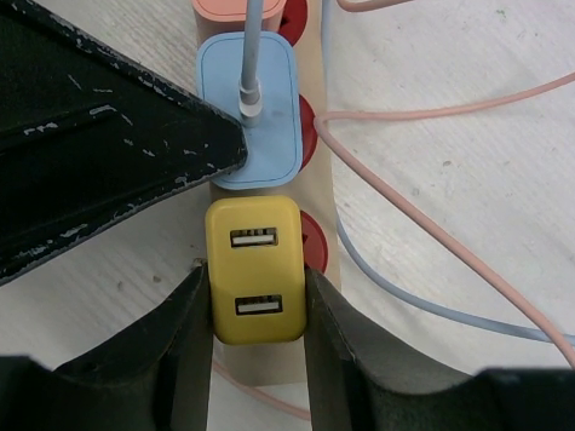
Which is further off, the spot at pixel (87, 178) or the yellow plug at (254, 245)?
yellow plug at (254, 245)
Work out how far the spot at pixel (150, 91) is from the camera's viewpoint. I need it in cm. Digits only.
10.6
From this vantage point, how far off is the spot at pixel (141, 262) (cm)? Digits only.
19.6
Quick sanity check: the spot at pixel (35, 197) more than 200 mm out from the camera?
No
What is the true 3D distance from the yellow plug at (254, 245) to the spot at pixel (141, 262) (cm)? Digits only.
8.9
